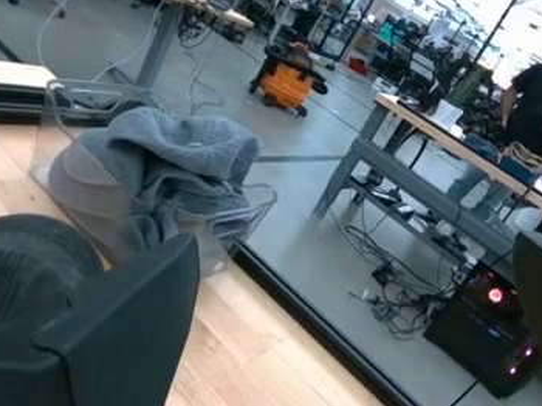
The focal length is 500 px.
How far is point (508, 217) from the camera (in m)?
2.850
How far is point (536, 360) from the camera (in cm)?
225.0
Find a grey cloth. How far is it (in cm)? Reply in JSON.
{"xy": [149, 172], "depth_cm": 46.6}
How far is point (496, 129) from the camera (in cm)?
279.7
